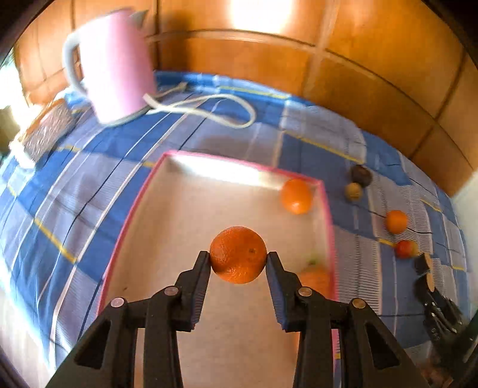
How should the orange fruit at (238, 252) be displaced, using the camera's left/right, up/down and forward/back directions, so that it sits where the pink-rimmed tray at (191, 197) is?
(A) right: 5 centimetres, down: 4 centimetres, forward: 9 centimetres
(B) right: 5 centimetres, up: 4 centimetres, forward: 9 centimetres
(C) left: 5 centimetres, down: 4 centimetres, forward: 9 centimetres
(D) left: 5 centimetres, up: 4 centimetres, forward: 9 centimetres
Answer:
(D)
I'm curious, is the orange fruit at (238, 252) narrower than 5 centimetres?
(A) No
(B) Yes
Answer:
(B)
